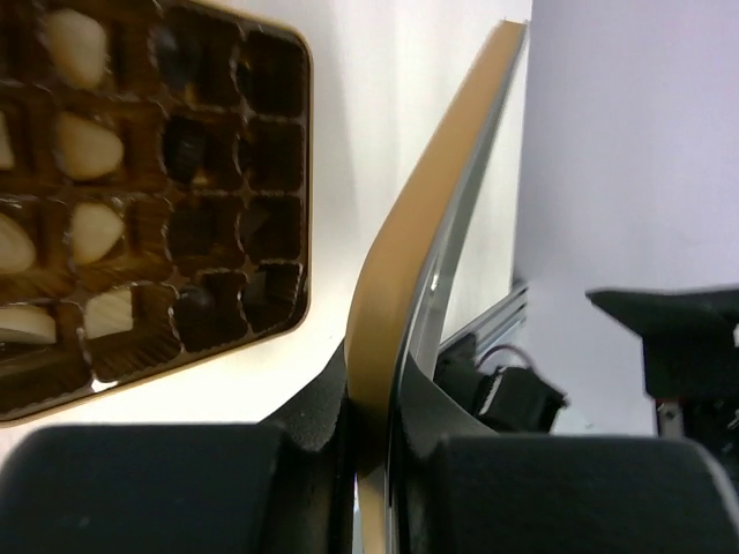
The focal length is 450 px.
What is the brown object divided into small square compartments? A chocolate box tray
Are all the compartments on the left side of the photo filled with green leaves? No, there are no green leaves in them.
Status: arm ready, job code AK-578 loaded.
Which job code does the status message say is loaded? AK-578
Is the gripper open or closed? The gripper looks closed, with its fingers together.
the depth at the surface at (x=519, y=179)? Approx. 27.6 inches.
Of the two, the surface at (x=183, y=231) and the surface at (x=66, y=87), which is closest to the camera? The surface at (x=66, y=87).
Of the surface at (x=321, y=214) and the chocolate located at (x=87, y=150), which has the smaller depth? The chocolate located at (x=87, y=150).
